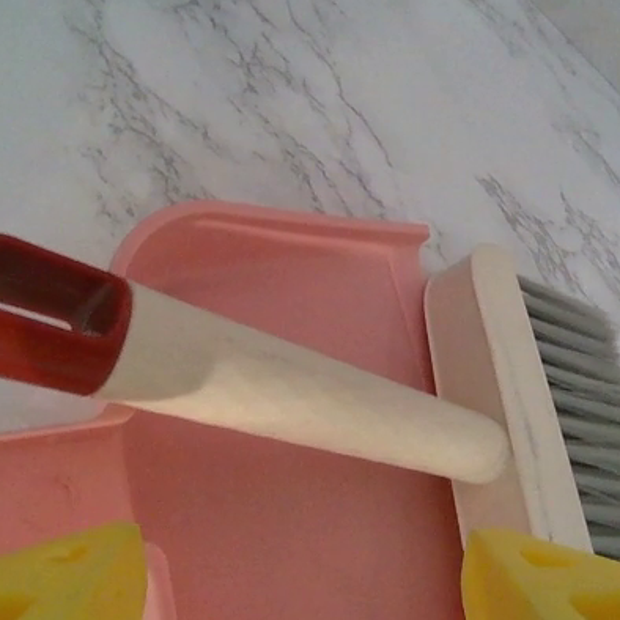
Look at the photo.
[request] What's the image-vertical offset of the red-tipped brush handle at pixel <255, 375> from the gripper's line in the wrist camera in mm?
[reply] 9 mm up
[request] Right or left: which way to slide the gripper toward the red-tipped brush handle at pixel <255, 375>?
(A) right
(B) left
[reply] B
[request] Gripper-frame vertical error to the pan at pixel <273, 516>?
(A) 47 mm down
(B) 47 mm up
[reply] A
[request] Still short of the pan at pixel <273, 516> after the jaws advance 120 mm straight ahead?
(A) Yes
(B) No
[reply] B
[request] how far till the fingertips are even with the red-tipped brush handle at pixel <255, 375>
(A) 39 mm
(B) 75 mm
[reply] A
